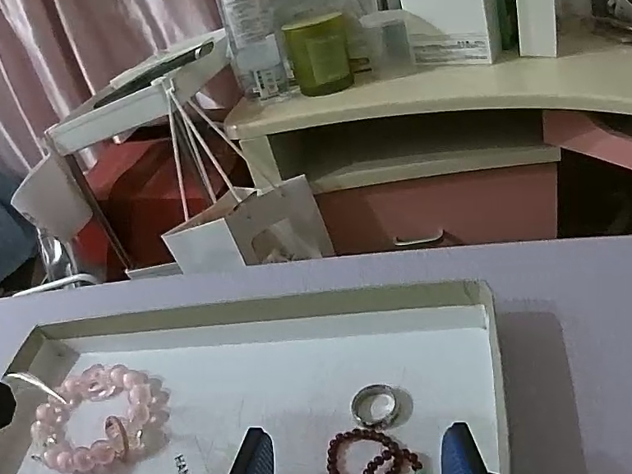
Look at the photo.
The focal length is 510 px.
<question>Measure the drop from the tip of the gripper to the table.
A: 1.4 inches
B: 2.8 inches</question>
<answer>B</answer>
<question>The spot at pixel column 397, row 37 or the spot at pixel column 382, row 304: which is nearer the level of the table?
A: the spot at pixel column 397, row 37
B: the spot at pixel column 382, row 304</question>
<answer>B</answer>
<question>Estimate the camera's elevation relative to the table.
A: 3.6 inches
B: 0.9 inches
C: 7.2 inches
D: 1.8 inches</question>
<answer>C</answer>
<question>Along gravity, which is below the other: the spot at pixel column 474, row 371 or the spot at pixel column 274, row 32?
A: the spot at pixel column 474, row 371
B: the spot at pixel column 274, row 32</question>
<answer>A</answer>
